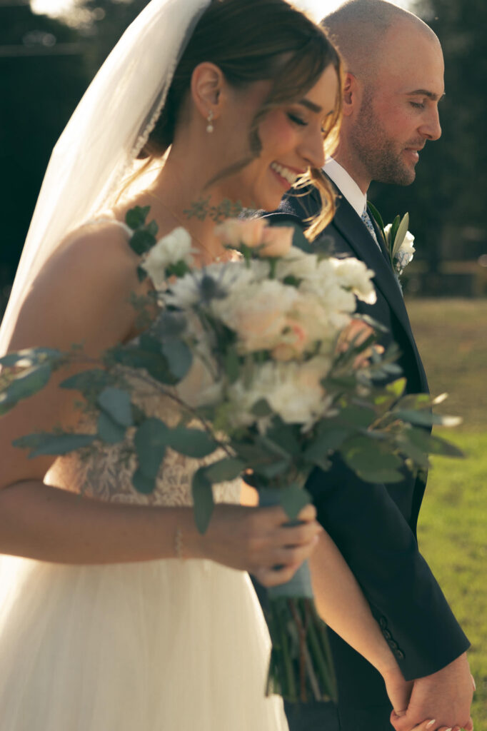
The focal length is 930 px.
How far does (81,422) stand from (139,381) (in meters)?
0.23

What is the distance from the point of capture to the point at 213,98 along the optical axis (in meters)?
2.33

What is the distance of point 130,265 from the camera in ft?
6.97

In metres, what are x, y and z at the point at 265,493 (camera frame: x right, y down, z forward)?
(0.05, 0.27, 1.96)

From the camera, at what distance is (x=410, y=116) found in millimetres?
3344

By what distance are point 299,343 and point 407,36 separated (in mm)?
1971

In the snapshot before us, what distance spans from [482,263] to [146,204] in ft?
126

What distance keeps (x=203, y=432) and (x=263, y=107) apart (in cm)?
89

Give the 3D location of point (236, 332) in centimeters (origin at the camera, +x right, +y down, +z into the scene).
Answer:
(-1, -7, 182)

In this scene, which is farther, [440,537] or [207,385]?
[440,537]

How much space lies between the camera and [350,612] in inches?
111

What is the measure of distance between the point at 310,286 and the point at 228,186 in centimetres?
60

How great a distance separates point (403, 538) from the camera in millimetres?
2707

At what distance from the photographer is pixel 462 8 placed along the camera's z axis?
38.5 m

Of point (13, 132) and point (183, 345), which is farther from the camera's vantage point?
point (13, 132)

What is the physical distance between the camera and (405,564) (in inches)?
106

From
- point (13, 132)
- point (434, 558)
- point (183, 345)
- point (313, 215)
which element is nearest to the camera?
point (183, 345)

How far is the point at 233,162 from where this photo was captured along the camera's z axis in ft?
7.70

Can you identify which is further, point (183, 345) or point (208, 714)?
point (208, 714)

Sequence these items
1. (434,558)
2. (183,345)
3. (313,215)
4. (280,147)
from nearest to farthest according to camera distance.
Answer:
1. (183,345)
2. (280,147)
3. (313,215)
4. (434,558)

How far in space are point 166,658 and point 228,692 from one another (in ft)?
0.77

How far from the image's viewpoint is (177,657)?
2398 mm

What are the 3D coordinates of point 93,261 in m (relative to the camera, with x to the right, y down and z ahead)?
(-0.34, -0.23, 2.09)
